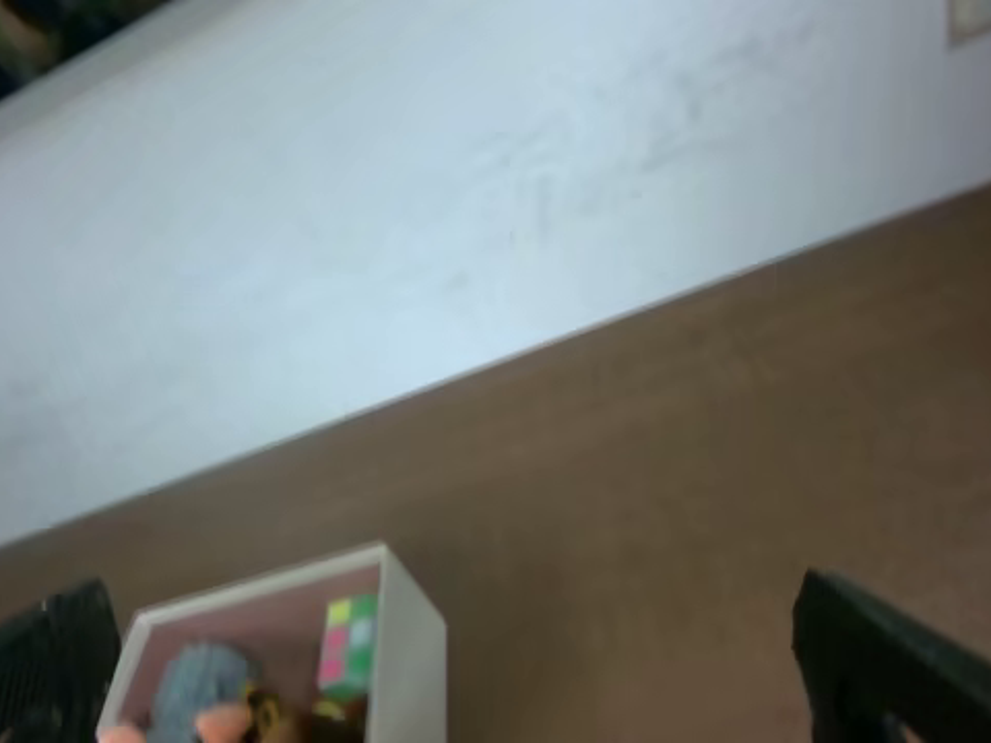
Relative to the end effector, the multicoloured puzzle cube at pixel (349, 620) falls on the left.
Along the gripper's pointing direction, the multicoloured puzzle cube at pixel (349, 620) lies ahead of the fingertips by 240 millimetres.
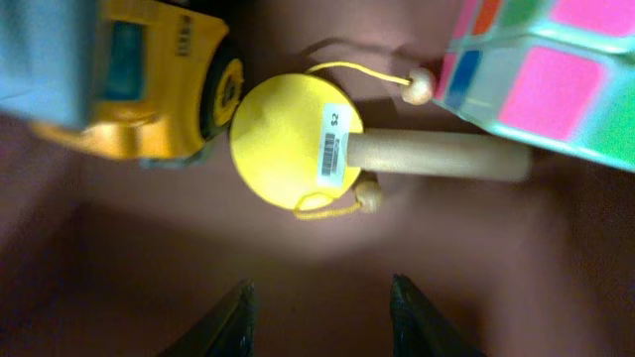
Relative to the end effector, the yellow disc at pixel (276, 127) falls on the left.
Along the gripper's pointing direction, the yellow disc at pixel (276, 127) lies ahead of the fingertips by 43 millimetres.
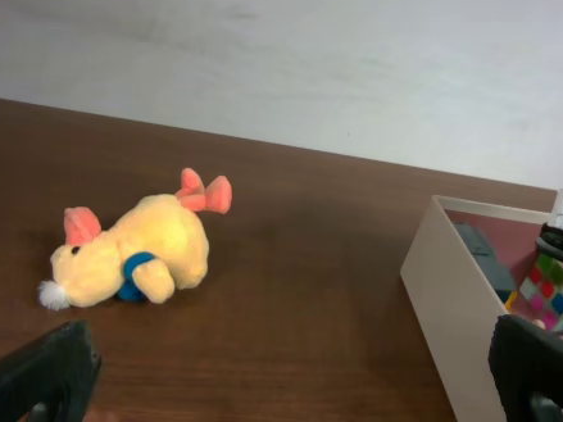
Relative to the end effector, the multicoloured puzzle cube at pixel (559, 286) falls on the right.
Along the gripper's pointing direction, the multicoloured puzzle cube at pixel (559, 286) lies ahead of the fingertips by 231 millimetres.
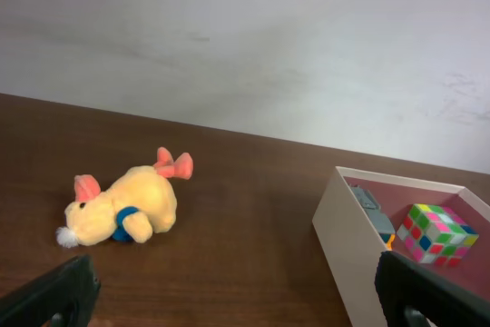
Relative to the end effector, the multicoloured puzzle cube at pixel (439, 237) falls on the right.
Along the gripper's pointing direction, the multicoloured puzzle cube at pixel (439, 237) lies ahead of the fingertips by 212 millimetres.
